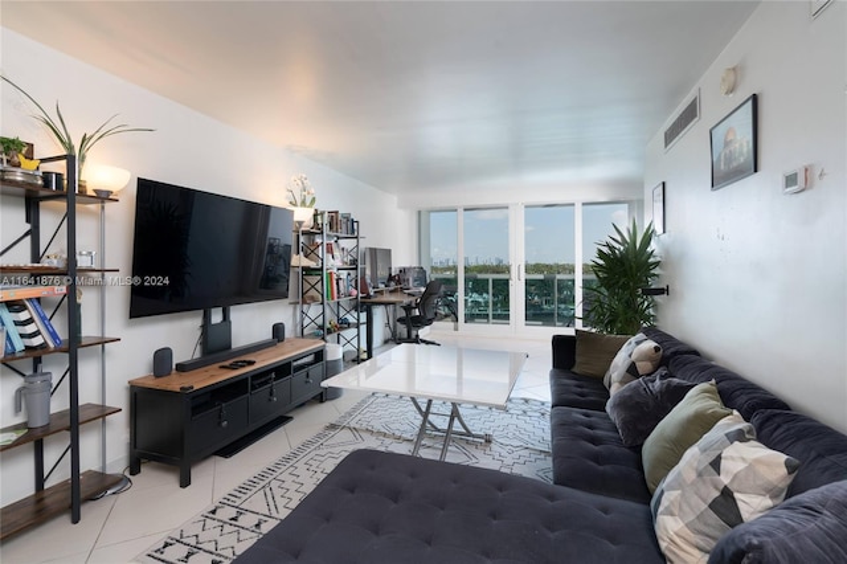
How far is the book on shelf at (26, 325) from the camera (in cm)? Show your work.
Edge pixels: (14, 301), (37, 348)
Actual span ≈ 24.3 cm
Apparent span = √((37 − 14)² + (348 − 301)²) = 52 px
Focal length ≈ 390 px
Depth = focal length × actual span / apparent span = 390 × 24.3 / 52 = 182.2 cm
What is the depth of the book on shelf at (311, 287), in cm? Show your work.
Edge pixels: (311, 275), (311, 303)
Actual span ≈ 29.7 cm
Apparent span = 303 − 275 = 28 px
Depth = focal length × actual span / apparent span = 390 × 29.7 / 28 = 413.7 cm
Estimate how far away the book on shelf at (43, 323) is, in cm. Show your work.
Edge pixels: (29, 299), (58, 347)
Actual span ≈ 27.3 cm
Apparent span = √((58 − 29)² + (347 − 299)²) = 56 px
Depth = focal length × actual span / apparent span = 390 × 27.3 / 56 = 190.1 cm
